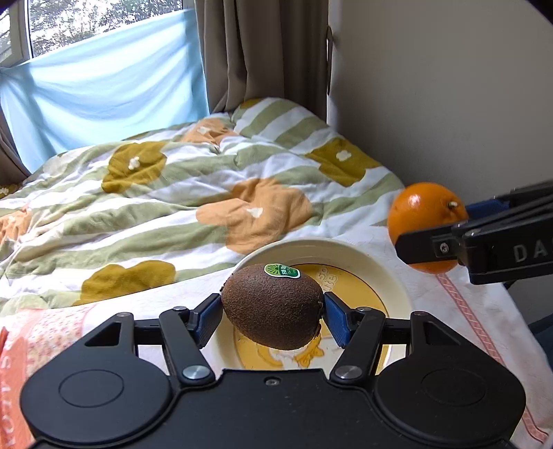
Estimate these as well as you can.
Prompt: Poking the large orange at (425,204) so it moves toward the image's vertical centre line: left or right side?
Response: right

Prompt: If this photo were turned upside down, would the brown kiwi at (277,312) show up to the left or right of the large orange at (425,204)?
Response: right

